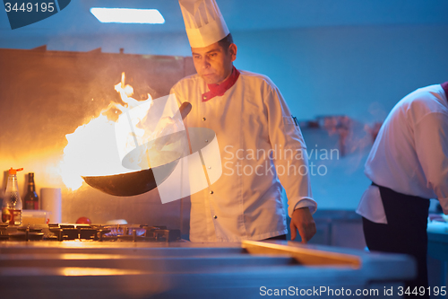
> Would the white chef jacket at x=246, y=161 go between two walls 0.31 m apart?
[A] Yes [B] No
[B] No
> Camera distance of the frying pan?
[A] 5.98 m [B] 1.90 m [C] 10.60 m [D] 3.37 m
[B] 1.90 m
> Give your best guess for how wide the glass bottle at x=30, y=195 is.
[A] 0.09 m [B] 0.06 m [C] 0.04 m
[B] 0.06 m
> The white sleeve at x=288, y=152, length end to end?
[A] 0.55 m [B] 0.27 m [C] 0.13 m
[A] 0.55 m
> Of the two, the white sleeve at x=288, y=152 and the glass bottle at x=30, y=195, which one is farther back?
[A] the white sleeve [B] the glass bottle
[B] the glass bottle
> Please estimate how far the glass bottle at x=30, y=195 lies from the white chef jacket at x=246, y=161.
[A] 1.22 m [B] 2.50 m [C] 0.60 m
[A] 1.22 m
